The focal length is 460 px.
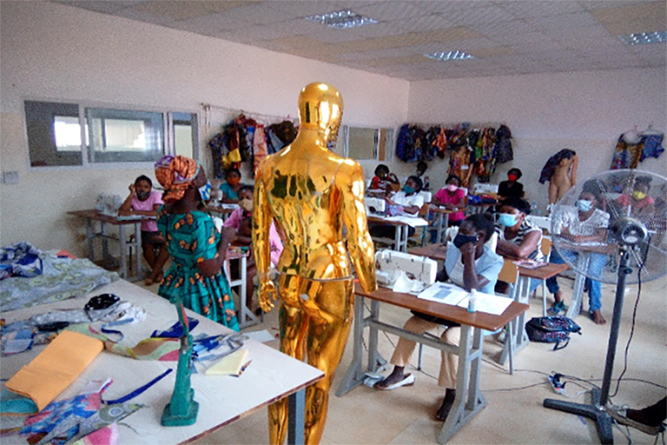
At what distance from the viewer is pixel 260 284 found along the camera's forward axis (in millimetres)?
2064

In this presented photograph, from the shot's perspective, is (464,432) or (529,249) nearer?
(464,432)

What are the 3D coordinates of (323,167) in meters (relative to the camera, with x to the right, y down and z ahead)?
(-0.04, -0.21, 1.78)

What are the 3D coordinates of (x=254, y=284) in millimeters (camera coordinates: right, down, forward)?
(-737, 576, 4254)

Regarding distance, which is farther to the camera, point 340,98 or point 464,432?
point 464,432

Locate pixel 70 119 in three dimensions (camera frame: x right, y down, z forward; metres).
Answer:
(-3.02, -1.18, 5.27)

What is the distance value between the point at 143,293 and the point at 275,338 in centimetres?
147

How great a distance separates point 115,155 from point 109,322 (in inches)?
173

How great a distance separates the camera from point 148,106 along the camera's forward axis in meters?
5.73

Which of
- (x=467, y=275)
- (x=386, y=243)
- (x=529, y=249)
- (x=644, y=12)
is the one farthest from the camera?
(x=386, y=243)

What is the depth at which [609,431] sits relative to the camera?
248 centimetres

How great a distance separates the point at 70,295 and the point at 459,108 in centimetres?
842

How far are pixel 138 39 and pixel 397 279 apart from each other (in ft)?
15.3

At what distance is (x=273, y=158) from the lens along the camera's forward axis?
6.24ft

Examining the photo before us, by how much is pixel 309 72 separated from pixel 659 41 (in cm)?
487

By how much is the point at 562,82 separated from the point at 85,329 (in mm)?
8446

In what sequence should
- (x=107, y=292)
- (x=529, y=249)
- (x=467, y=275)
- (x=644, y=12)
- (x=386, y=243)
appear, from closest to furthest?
(x=107, y=292) < (x=467, y=275) < (x=529, y=249) < (x=644, y=12) < (x=386, y=243)

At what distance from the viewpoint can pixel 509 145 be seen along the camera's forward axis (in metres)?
8.53

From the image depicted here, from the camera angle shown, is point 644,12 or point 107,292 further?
point 644,12

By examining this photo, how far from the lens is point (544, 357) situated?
3.47m

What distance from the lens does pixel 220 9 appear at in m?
4.83

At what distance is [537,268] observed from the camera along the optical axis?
3408 millimetres

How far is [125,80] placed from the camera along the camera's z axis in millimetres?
5484
